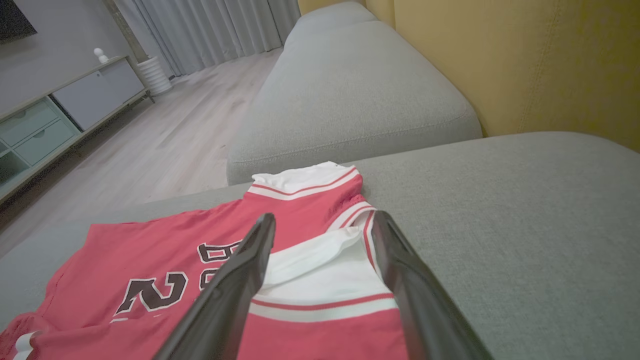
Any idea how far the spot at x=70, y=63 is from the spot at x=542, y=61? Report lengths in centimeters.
Approximately 326.3 cm
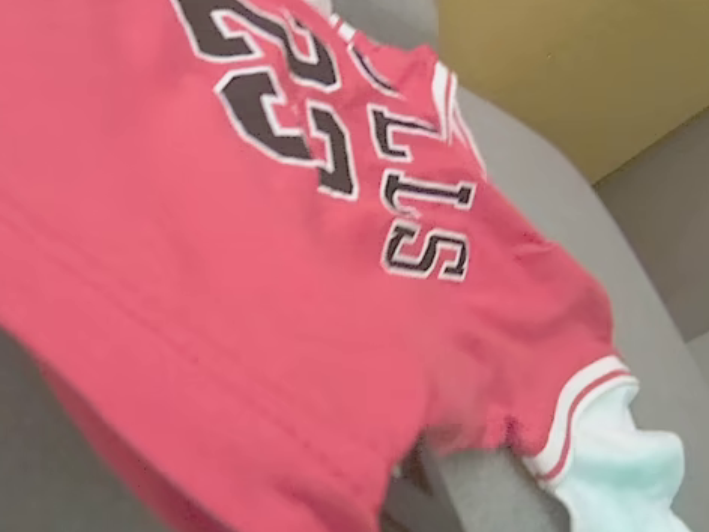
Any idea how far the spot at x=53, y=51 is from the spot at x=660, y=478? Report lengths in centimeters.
Approximately 32.5 cm
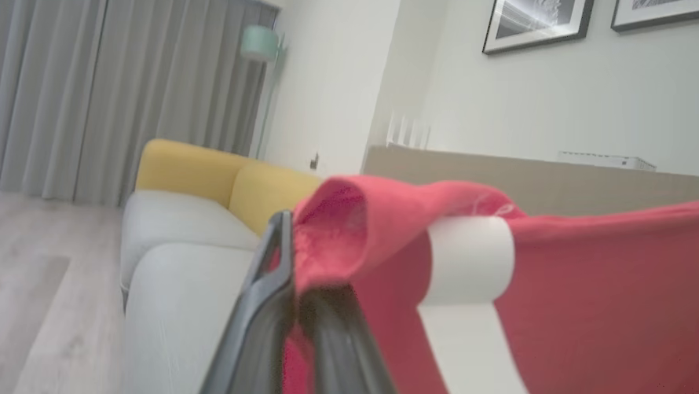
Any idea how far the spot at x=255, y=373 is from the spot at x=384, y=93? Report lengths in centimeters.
Approximately 190.3 cm
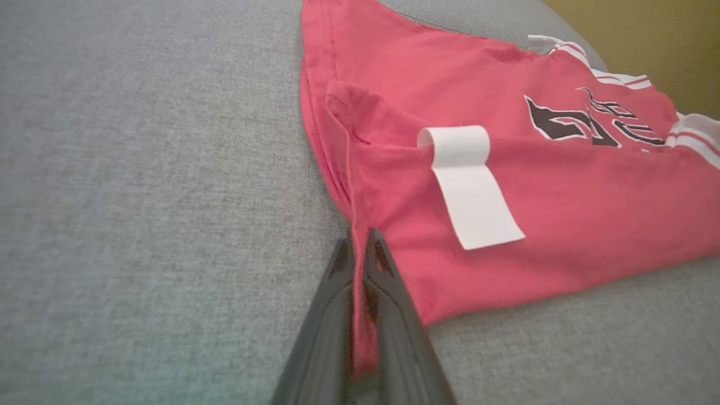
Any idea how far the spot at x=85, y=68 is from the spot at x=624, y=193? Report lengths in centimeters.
Approximately 27.5 cm
